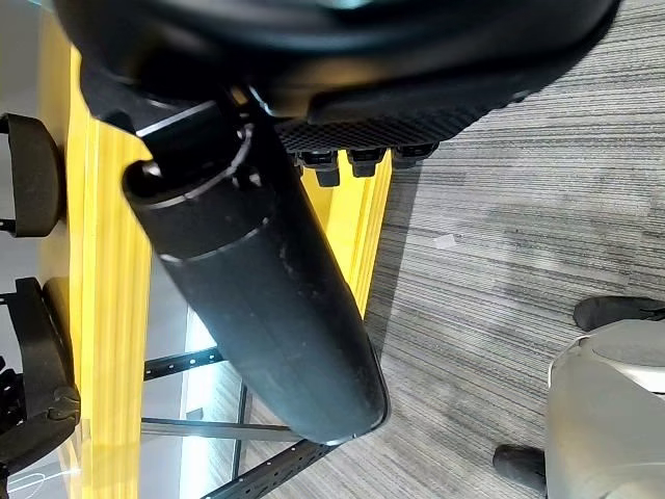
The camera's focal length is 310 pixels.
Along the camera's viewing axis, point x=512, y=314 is 0.62 meters out.
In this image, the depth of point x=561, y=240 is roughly 0.57 meters.
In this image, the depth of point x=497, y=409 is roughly 0.63 meters.
